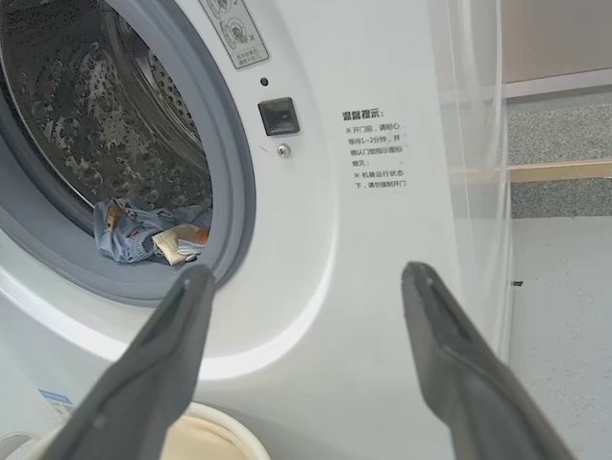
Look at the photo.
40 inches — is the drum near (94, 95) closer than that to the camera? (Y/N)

Y

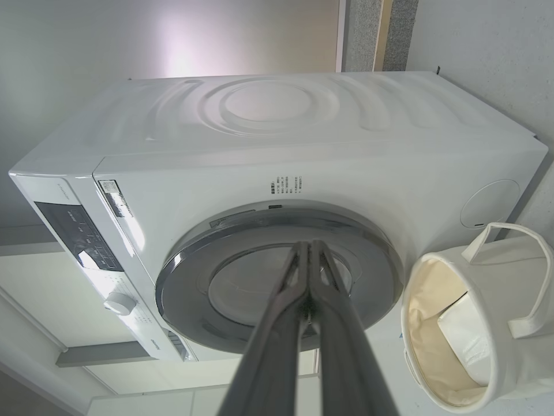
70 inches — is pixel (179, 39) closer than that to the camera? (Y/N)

Y

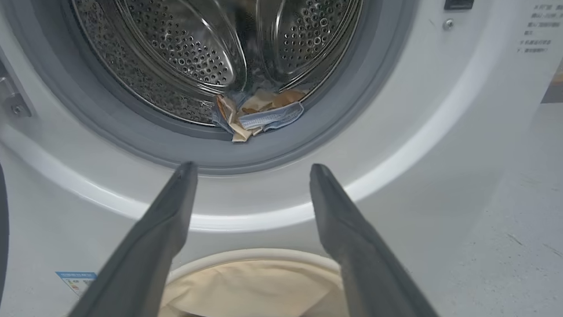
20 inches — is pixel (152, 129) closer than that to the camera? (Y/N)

Y

